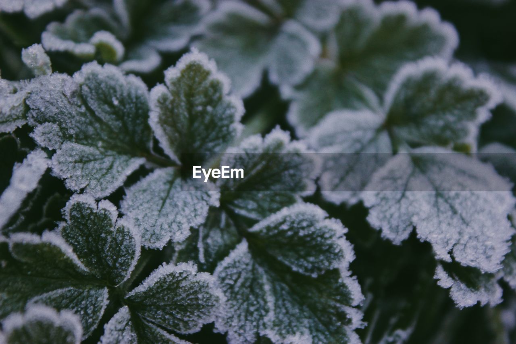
How far apart, point to point, are the green leaf at 401,125 and point 464,139? Measure in centimeters. 1.8
At what distance from the camera does the green leaf at 401,125 appear? Measure in centimeters. 18.3
Guess how far point 138,134 is from the lens. Measure in centimeters. 16.1
How far away from the viewer does point 464,139 sit? Measure in centimeters. 17.6
If you stretched a string from point 138,134 straight to point 223,109, how long would it be? Measure in centimeters. 2.2
